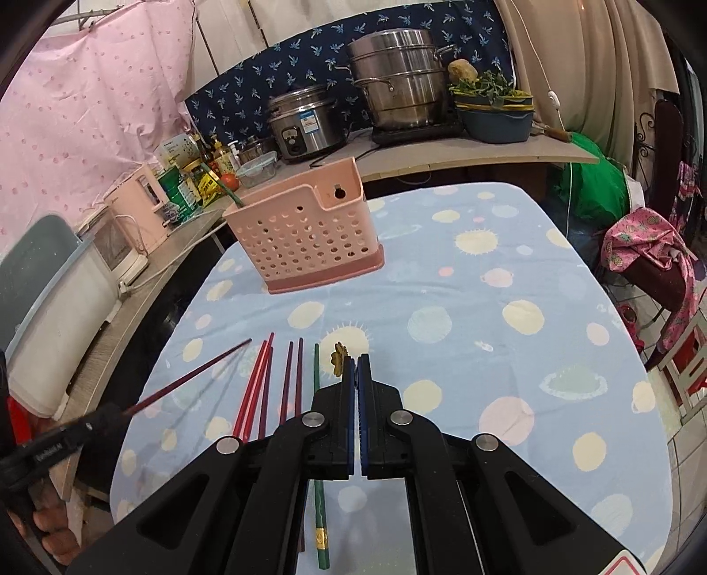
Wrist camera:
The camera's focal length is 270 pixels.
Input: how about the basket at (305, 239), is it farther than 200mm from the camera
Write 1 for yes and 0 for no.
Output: 1
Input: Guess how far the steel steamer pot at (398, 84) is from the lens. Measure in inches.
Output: 22.8in
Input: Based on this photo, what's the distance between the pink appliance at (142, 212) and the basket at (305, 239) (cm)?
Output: 64.4cm
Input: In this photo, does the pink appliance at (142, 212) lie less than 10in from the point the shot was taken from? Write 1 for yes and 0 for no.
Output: 0
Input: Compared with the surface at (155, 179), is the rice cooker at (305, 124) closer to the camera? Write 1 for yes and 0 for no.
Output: 0
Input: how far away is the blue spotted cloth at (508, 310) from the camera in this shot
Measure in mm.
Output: 262mm
